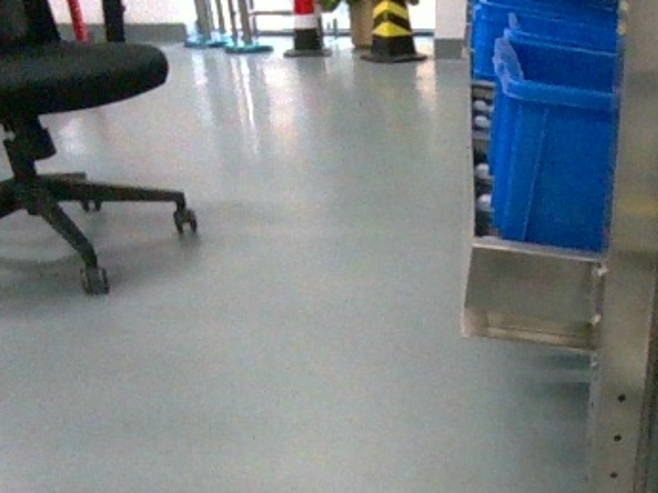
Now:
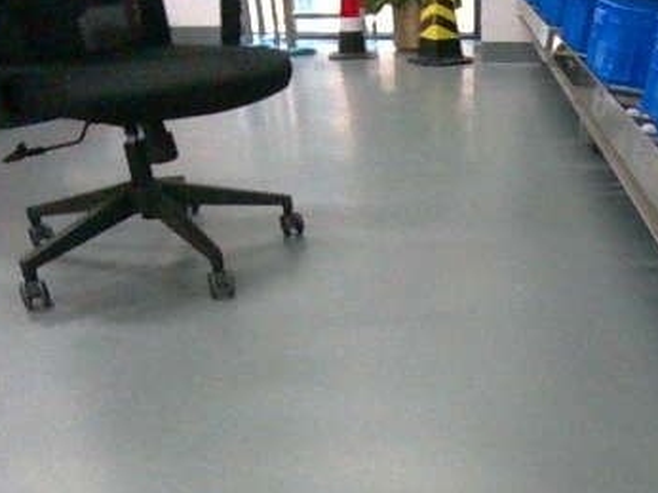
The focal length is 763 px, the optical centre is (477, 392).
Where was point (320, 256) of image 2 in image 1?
[211, 251]
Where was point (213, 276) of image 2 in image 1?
[86, 272]
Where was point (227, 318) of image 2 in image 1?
[102, 314]
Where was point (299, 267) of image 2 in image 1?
[187, 263]
